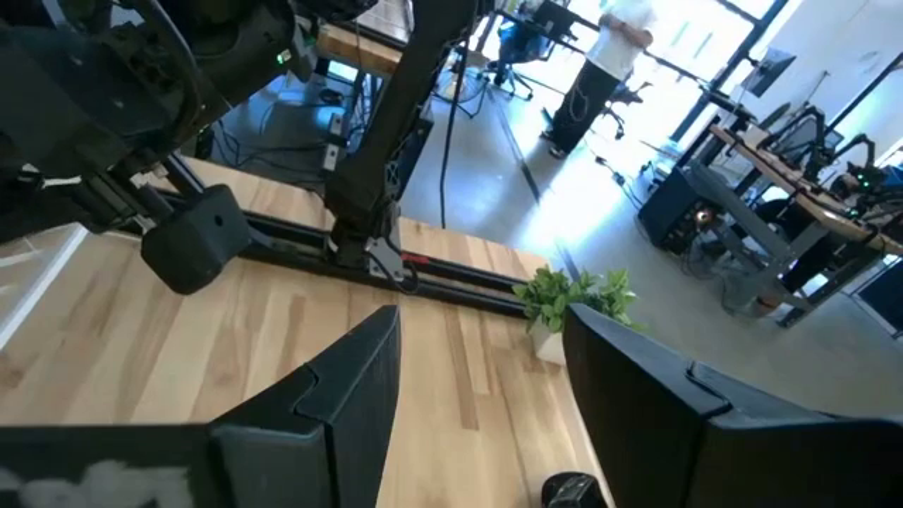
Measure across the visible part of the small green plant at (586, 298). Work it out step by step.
Actual size ~ 15.4 cm
Edges: (523, 301), (636, 297)
Size in pixels = sqrt((636 - 523)**2 + (301 - 297)**2) = 113 px
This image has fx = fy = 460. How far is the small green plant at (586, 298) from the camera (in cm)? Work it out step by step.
Depth = focal length * actual size / size in pixels = 460 * 15.4 / 113 = 62.7 cm
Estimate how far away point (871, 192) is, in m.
2.93
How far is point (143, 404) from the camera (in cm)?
41.0
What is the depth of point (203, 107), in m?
0.24
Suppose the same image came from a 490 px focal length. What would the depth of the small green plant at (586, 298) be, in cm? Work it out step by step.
Depth = focal length * actual size / size in pixels = 490 * 15.4 / 113 = 66.8 cm
